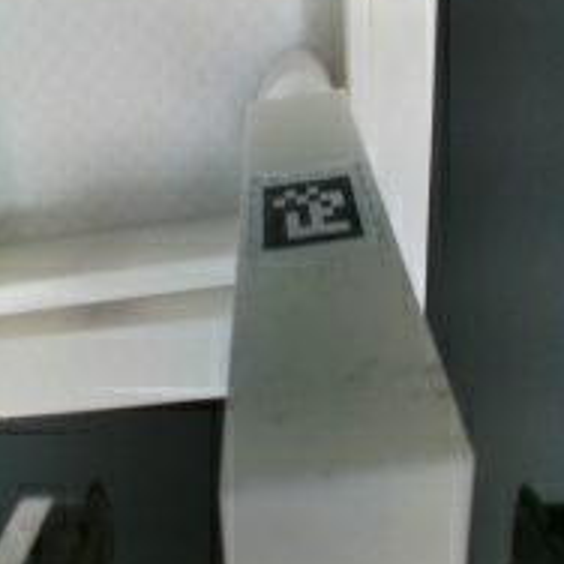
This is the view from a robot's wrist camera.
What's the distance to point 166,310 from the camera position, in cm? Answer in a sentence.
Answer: Measured from the camera, point 166,310 is 18.3 cm away.
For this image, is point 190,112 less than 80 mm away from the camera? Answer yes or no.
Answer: no
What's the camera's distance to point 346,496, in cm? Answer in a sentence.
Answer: Seen from the camera, point 346,496 lies at a depth of 5.9 cm.
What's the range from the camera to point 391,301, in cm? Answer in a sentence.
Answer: Point 391,301 appears at a camera distance of 7.7 cm.
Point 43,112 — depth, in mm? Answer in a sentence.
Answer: The camera sees point 43,112 at a depth of 191 mm.
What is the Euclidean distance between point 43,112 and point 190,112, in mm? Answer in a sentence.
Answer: A string stretched from point 43,112 to point 190,112 would measure 58 mm.
